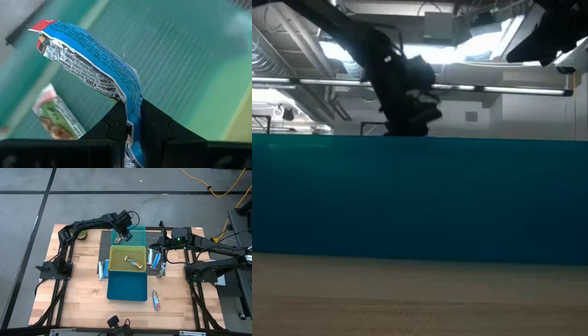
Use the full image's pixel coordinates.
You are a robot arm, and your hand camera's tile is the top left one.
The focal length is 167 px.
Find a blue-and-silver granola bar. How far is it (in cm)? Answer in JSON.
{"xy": [90, 55], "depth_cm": 8.9}
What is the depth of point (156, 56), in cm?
21.8
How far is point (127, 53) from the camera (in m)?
0.215
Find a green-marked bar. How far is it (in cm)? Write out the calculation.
Location: (54, 114)
Edges: (44, 126), (67, 108)
Span in pixels = √((67 − 44)² + (126 − 108)²) = 29 px
Actual span ≈ 3.2 cm
Depth = focal length × actual span / span in pixels = 167 × 3.2 / 29 = 18.4 cm
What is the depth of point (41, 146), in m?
0.035
